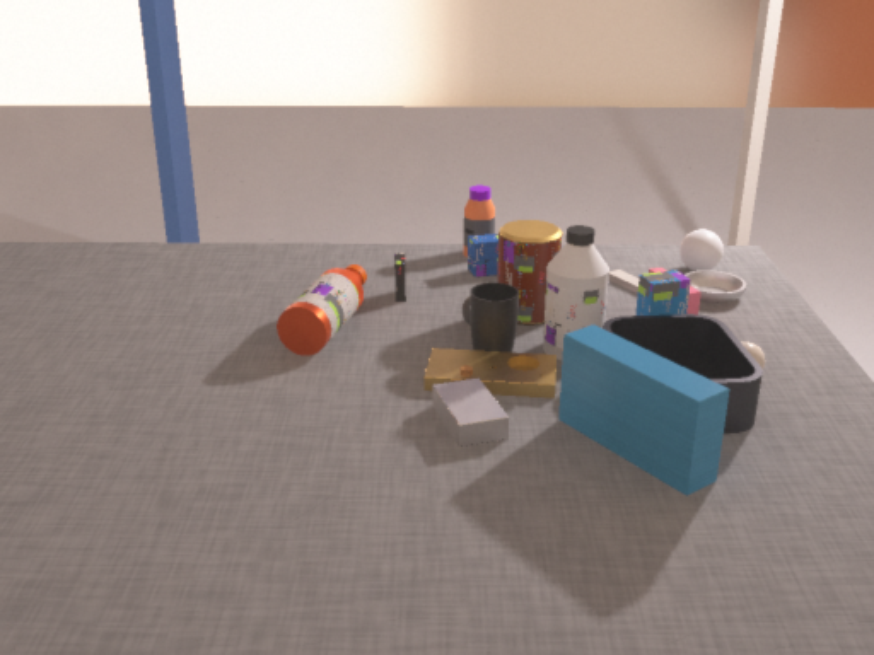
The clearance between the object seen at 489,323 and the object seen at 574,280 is 3.0 centimeters.
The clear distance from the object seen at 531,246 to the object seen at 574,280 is 3.5 centimeters.
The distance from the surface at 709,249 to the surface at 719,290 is 6.3 centimeters.
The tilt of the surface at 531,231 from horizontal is 1 deg.
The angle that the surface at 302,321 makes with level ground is 90 deg.
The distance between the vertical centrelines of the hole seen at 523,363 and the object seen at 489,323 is 7.1 centimeters.
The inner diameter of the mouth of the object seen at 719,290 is 7.1 centimeters.
